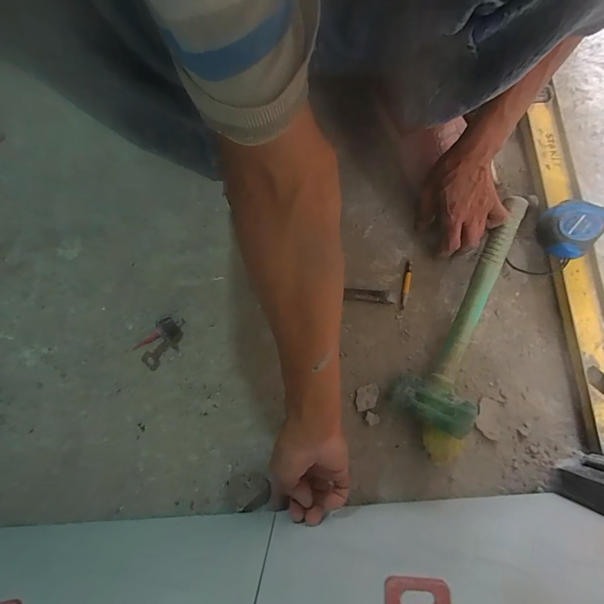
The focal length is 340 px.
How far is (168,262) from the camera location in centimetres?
49.6

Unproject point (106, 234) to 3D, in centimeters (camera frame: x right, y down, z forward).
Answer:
(-29.0, -10.0, 50.9)

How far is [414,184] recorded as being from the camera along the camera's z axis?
509 millimetres

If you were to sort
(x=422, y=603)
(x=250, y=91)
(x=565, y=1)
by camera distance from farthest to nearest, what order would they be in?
(x=565, y=1)
(x=250, y=91)
(x=422, y=603)

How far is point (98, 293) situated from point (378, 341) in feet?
1.309

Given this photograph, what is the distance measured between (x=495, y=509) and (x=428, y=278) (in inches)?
11.23

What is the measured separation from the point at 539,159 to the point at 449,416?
0.414 metres

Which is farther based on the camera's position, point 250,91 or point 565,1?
point 565,1

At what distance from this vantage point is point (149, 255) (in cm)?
49.8

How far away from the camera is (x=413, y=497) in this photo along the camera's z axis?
16.78 inches

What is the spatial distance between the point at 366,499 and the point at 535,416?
24.4 centimetres

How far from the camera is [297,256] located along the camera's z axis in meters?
0.255

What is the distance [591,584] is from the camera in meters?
0.248

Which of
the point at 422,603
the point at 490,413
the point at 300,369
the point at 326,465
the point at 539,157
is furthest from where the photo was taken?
the point at 539,157

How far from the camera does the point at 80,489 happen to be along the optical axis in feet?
1.416

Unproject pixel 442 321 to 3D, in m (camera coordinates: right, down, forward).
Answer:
(0.194, 0.028, 0.475)

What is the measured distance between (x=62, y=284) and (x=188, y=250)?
0.603 feet

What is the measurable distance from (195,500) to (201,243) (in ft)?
1.125

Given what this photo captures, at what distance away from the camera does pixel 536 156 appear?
519mm

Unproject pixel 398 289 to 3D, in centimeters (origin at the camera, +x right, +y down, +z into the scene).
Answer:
(13.7, -1.7, 48.9)

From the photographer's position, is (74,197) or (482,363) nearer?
(482,363)

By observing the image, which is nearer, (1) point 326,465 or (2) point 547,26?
(2) point 547,26

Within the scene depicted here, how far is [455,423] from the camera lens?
0.389 metres
